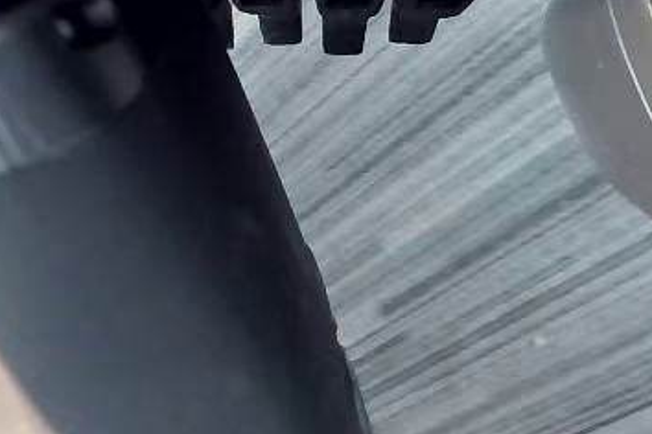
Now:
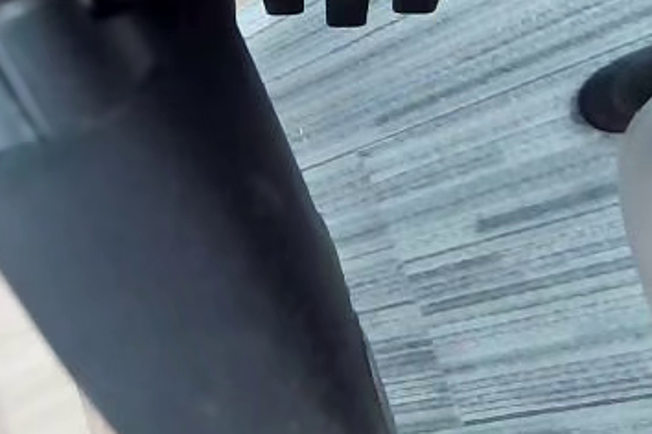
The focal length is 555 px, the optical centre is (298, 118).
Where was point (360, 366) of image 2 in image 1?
on the gripper
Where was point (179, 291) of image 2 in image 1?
on the gripper
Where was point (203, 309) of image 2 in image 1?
on the gripper
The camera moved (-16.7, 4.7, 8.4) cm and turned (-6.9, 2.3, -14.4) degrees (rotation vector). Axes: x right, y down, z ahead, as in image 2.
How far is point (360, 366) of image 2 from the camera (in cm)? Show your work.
Same point in image 1: it moves with the camera, so can't triangulate
Depth ≈ 7.7 cm
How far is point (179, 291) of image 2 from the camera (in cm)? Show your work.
Same point in image 1: it moves with the camera, so can't triangulate
Depth ≈ 5.8 cm
